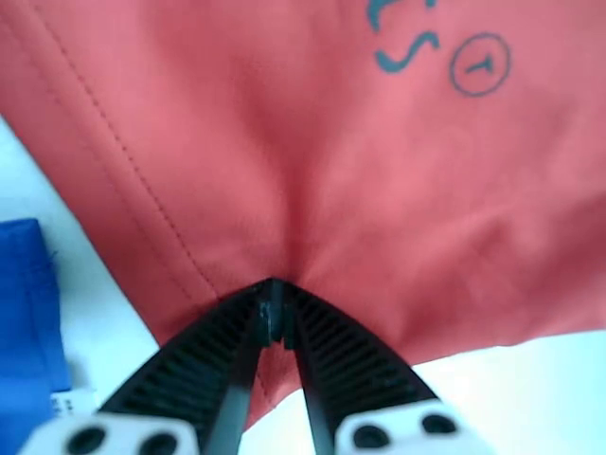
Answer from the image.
Depth estimate for the blue shirt near 24,303, please.
10.6 centimeters.
Report the depth difference of pixel 569,156 with respect to pixel 323,39.
2.0 centimeters.
Tell me the distance from the camera to the red shirt near 379,190.
10.4 centimeters.
